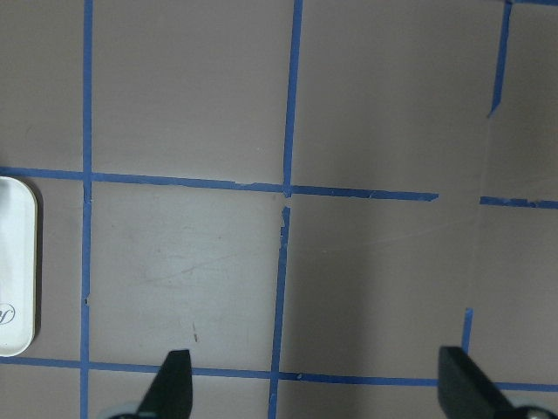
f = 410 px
From this vantage point, how far off is pixel (449, 56)?
A. 102.0cm
B. 47.7cm

B. 47.7cm

distance camera pixel (282, 333)
A. 52.2cm
B. 209.0cm
C. 418.3cm
D. 104.5cm

A. 52.2cm

Distance of pixel (545, 382) relative to pixel (153, 161)?
A. 34.3cm
B. 20.2cm
C. 98.6cm
D. 58.1cm

D. 58.1cm

I want to know how far pixel (22, 49) is from the camera.
A. 72.3cm
B. 46.7cm
C. 30.1cm

B. 46.7cm

